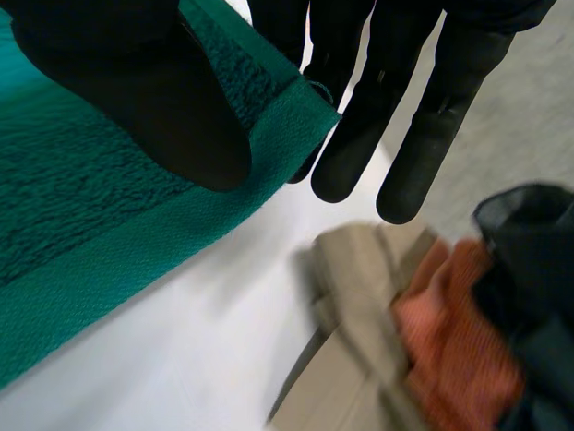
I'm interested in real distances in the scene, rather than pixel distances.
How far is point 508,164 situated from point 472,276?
0.373 m

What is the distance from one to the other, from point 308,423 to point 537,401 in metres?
0.109

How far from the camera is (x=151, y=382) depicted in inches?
6.12

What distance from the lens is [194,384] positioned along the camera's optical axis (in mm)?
171

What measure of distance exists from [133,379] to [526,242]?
7.04 inches

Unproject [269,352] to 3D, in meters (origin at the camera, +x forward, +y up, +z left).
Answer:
(0.216, -0.081, 0.010)

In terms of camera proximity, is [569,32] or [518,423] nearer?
[518,423]

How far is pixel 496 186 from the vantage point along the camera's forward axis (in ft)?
1.785

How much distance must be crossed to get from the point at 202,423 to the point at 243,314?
0.197 feet

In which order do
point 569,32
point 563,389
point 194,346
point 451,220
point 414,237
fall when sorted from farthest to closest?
point 451,220 > point 569,32 > point 414,237 > point 194,346 > point 563,389

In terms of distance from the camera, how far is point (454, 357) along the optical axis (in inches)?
7.05

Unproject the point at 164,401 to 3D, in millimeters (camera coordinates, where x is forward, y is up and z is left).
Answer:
(157, -81, 53)

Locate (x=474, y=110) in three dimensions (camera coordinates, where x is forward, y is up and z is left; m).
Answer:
(0.523, 0.153, -0.273)

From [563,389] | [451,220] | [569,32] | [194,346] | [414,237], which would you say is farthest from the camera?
[451,220]

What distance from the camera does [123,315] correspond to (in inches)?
6.17

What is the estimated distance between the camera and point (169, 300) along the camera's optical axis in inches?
6.96

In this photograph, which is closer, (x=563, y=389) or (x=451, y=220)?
(x=563, y=389)

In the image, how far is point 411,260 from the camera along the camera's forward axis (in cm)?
26.1

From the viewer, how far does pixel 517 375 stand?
155mm

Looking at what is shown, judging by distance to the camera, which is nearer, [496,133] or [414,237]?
[414,237]

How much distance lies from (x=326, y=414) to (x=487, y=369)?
8.6 centimetres

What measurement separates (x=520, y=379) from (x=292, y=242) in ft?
0.537

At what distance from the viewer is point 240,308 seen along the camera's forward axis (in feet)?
0.693
